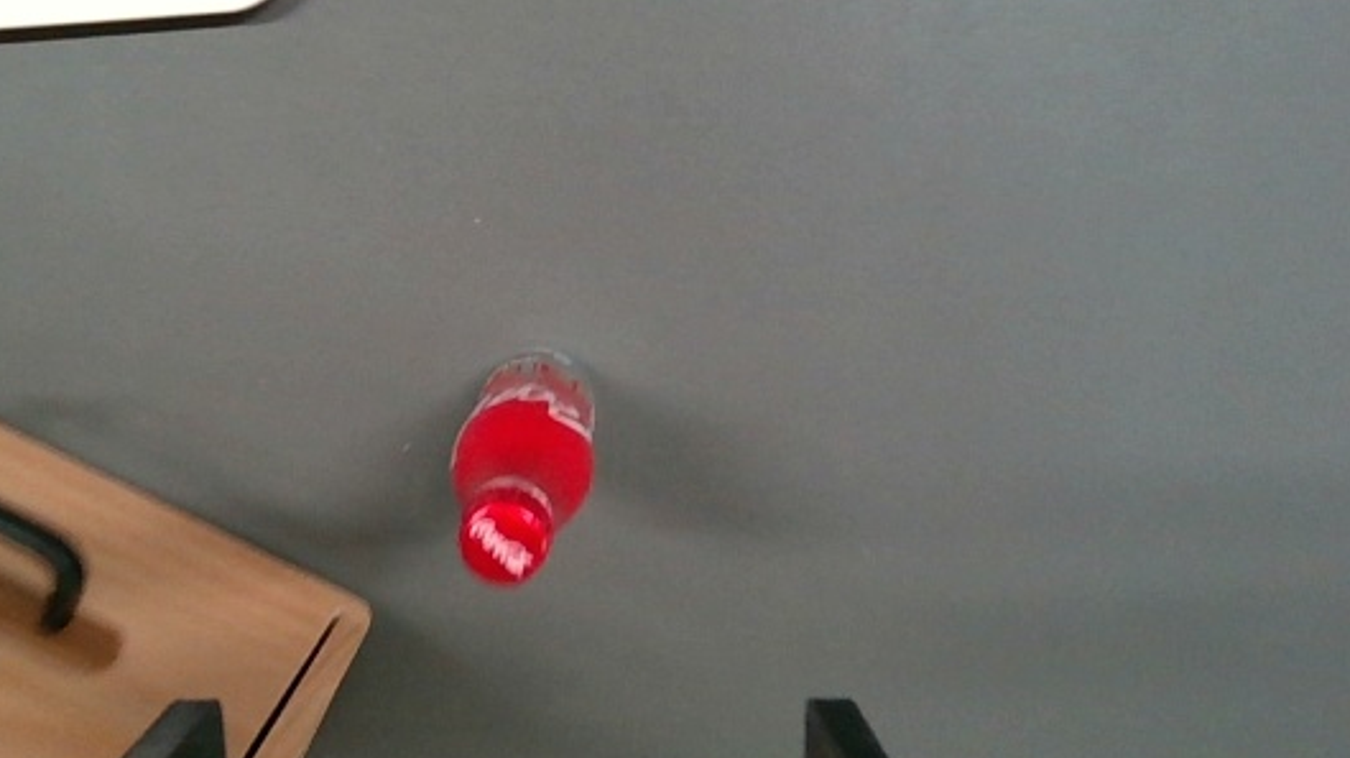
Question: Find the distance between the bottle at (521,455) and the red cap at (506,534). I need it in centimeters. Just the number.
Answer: 5

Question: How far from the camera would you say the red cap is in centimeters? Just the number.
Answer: 31

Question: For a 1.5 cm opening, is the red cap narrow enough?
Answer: No.

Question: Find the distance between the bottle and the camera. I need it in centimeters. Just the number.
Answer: 35

